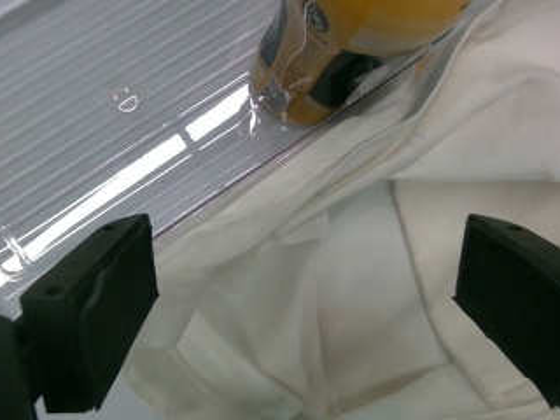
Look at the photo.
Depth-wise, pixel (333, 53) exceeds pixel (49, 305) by 69 mm.
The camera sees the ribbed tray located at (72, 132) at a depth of 211 mm.
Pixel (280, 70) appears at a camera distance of 176 mm.
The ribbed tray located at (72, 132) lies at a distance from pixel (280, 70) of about 125 mm.
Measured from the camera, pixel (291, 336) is 182 mm away.
